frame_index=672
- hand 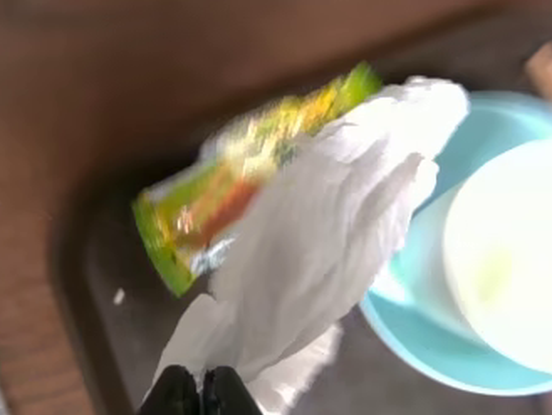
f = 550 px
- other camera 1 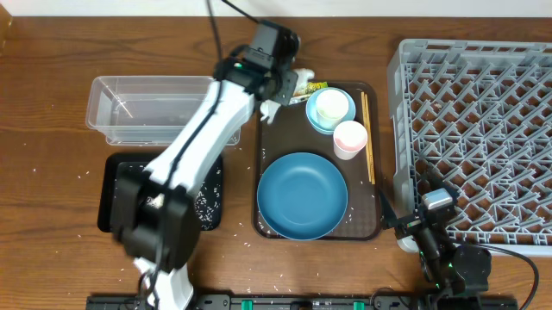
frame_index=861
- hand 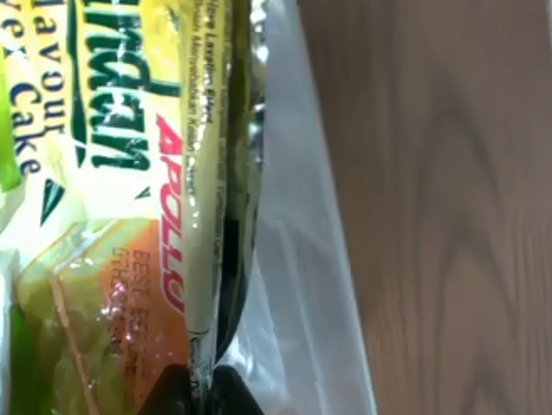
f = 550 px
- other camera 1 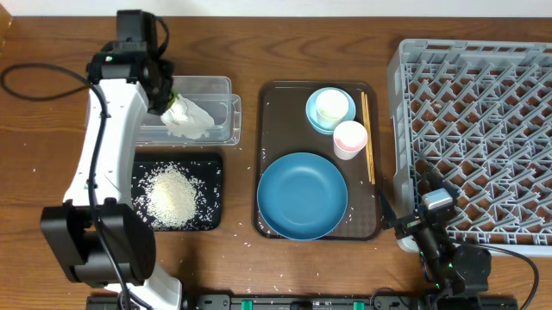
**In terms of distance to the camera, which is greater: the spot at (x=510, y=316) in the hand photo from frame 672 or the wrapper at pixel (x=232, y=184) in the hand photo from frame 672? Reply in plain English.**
Of the spot at (x=510, y=316) in the hand photo from frame 672 and the wrapper at pixel (x=232, y=184) in the hand photo from frame 672, the one sitting further away is the wrapper at pixel (x=232, y=184) in the hand photo from frame 672.

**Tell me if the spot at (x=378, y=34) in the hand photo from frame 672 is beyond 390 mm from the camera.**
No

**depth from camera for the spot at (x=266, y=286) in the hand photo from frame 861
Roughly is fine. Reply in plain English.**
The spot at (x=266, y=286) in the hand photo from frame 861 lies at roughly 308 mm from the camera.

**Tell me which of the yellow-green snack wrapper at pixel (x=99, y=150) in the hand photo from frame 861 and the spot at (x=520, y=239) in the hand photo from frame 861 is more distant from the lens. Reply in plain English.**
Of the yellow-green snack wrapper at pixel (x=99, y=150) in the hand photo from frame 861 and the spot at (x=520, y=239) in the hand photo from frame 861, the one sitting further away is the spot at (x=520, y=239) in the hand photo from frame 861.

